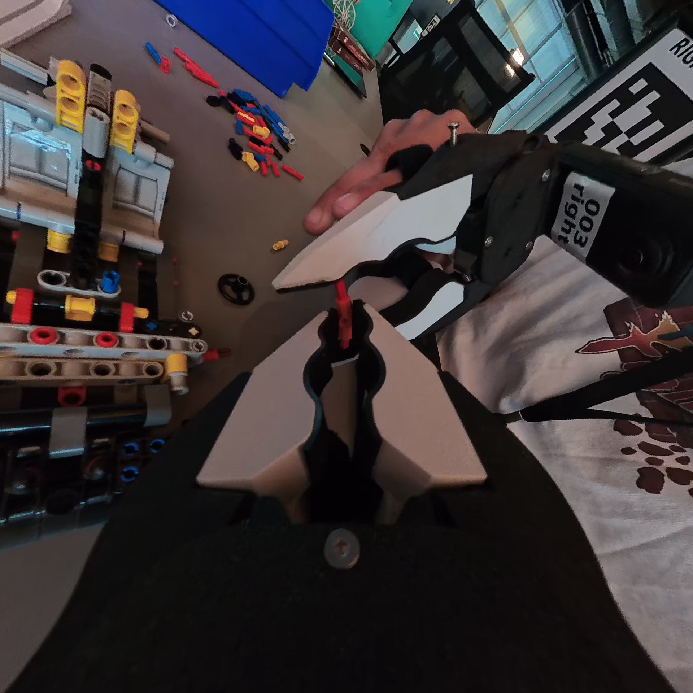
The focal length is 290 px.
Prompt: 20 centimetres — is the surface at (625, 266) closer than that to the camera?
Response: yes

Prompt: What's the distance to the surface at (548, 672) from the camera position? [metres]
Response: Roughly 0.038 metres from the viewpoint.

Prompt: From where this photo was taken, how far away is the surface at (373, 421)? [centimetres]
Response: Roughly 7.8 centimetres.

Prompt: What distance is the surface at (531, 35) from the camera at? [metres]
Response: Approximately 4.728 metres.

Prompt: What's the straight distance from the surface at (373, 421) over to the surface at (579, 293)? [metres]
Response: Looks like 0.299 metres.

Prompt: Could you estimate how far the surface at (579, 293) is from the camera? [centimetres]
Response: Maybe 27.6 centimetres.

